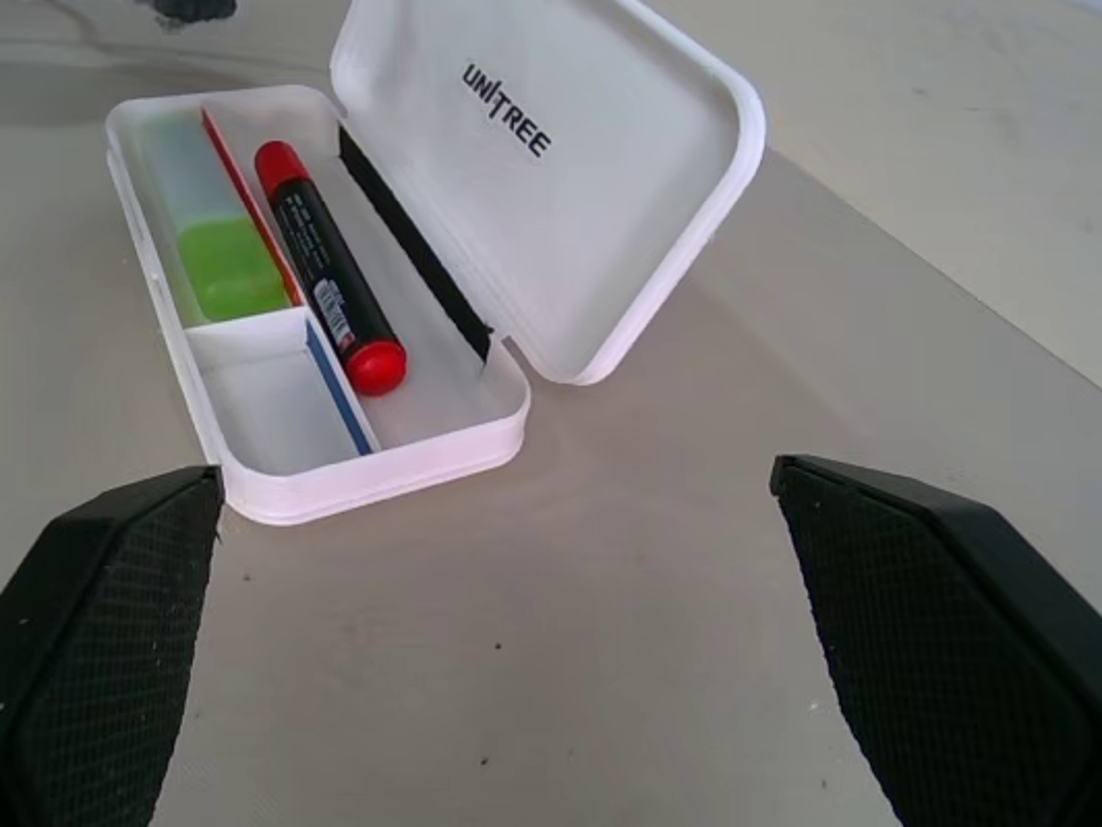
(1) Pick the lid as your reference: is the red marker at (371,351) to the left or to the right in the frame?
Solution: Left.
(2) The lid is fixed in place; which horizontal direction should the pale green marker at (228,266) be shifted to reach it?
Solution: Right.
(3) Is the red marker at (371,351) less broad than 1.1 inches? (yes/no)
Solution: Yes.
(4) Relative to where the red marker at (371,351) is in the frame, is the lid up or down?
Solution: Up.
